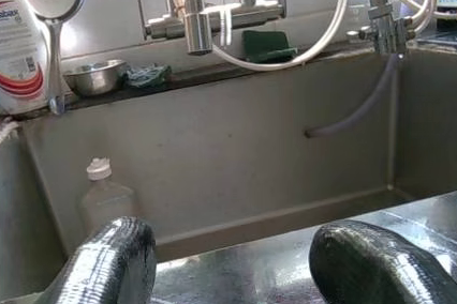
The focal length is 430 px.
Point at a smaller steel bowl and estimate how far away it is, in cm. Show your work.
Location: (93, 79)
Opposite edges: (68, 85), (125, 73)
Size in the image = sqrt((125 - 68)**2 + (85 - 73)**2) = 58 px
Physical size ~ 7.5 cm
Distance from the camera = focal length * physical size / size in the image = 430 * 7.5 / 58 = 55.6 cm
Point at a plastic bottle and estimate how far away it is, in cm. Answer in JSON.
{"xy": [107, 201], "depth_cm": 53.2}
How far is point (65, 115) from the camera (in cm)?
54.9
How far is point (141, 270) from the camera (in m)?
0.09
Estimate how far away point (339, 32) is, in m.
0.61
